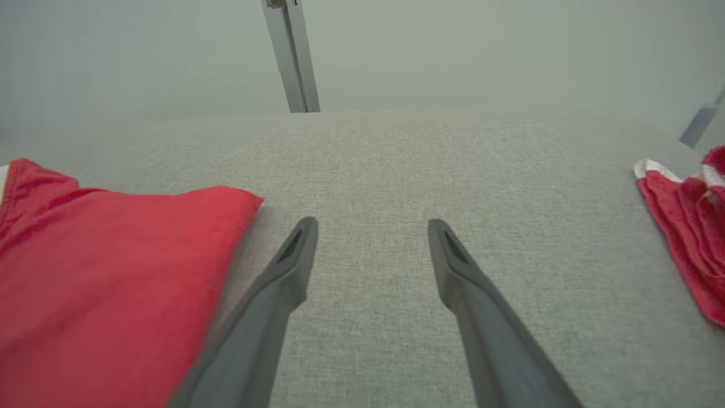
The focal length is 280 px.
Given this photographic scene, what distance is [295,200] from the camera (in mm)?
230

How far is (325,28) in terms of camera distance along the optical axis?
1.870ft

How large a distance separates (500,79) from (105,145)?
0.729m

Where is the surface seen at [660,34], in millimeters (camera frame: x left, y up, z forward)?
(-622, 346, 539)

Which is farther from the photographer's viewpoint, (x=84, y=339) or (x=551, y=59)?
(x=551, y=59)

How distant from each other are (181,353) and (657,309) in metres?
0.247

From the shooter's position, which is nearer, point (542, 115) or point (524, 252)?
point (524, 252)

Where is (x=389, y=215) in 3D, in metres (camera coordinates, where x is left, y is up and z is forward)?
(-0.022, -0.010, 0.211)

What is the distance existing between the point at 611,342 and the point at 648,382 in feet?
0.069

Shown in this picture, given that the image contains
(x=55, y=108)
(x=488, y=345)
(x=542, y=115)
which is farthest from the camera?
(x=55, y=108)

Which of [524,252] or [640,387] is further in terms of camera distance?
[524,252]

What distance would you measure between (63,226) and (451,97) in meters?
0.675

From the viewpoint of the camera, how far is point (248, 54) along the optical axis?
0.608 metres

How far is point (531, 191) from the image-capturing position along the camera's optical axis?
22.2cm

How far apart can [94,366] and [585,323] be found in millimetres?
238

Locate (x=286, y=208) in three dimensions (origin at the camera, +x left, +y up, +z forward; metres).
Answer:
(0.059, -0.006, 0.223)

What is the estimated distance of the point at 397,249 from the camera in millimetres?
187

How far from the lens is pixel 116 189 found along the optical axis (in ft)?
0.885

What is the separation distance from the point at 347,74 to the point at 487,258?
566 mm

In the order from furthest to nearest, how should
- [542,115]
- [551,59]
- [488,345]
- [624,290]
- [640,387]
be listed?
[551,59] > [542,115] > [624,290] > [640,387] > [488,345]

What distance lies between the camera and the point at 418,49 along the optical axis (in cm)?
58.6

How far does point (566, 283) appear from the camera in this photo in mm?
162

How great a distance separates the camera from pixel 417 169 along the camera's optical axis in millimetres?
253
